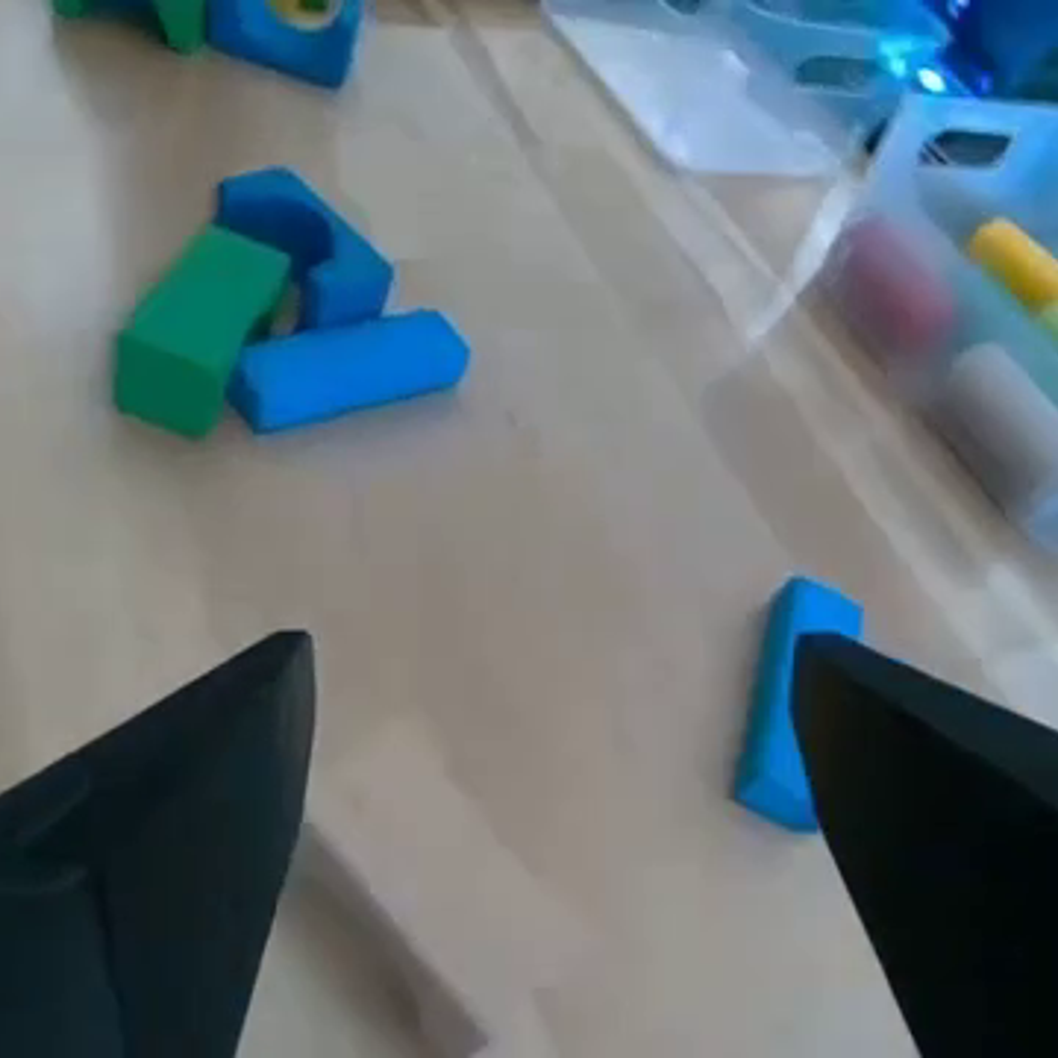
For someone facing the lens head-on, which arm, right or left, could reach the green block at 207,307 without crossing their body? right
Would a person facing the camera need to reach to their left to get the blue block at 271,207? no
